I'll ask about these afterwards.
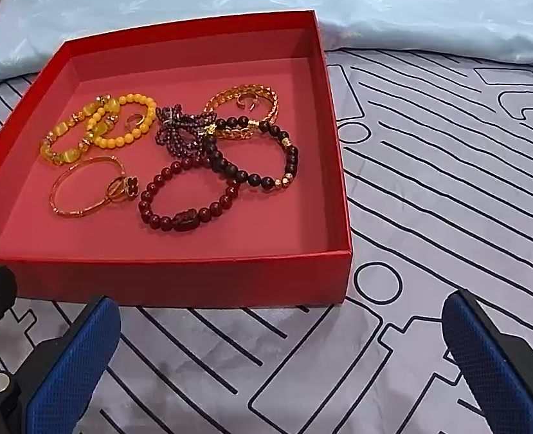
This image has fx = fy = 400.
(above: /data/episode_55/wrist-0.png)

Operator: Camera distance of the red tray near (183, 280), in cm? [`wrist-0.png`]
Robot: 17.7 cm
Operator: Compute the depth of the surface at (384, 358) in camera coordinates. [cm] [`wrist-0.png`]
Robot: 18.0 cm
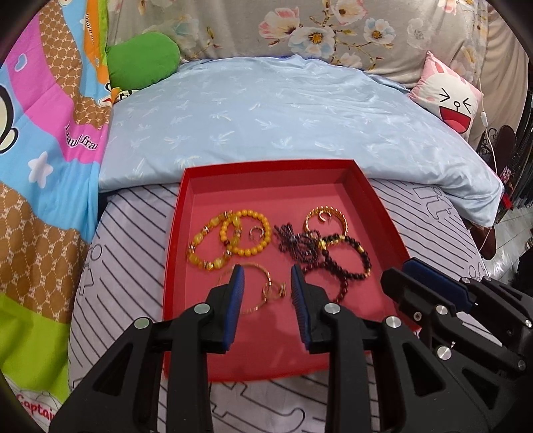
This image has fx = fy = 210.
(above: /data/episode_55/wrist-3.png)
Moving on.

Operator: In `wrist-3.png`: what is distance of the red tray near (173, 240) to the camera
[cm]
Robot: 18.8 cm
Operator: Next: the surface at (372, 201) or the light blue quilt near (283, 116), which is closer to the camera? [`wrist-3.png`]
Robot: the surface at (372, 201)
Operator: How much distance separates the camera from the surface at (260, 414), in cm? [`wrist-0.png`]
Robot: 17.0 cm
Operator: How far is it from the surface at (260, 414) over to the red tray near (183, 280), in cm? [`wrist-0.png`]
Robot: 7.3 cm
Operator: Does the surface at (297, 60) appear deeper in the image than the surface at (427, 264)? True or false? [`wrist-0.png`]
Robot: true
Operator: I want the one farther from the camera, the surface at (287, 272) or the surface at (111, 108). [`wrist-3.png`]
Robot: the surface at (111, 108)
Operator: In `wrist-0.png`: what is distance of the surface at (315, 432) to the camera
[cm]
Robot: 16.3 cm
